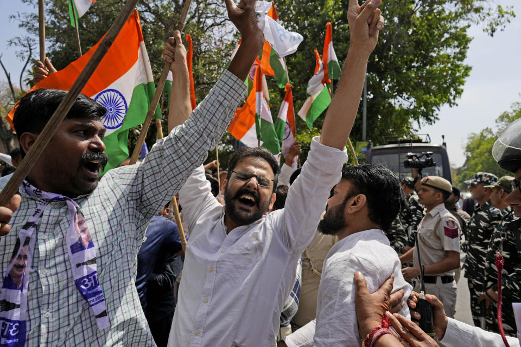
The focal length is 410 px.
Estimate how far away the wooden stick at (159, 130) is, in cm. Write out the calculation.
Opposite edges: (158, 118), (159, 139)
True size ~ 13.4 cm
Size in the image = sqrt((159 - 158)**2 + (139 - 118)**2) = 21 px
Depth = focal length * true size / size in the image = 410 * 13.4 / 21 = 261.6 cm
